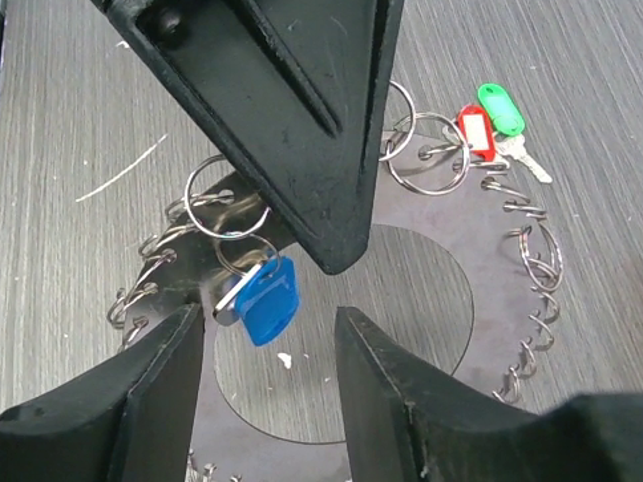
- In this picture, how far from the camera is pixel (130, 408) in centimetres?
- about 7.4 centimetres
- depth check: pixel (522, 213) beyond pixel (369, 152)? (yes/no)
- yes
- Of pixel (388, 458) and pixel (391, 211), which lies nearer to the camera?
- pixel (388, 458)
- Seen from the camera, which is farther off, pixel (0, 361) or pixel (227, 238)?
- pixel (0, 361)
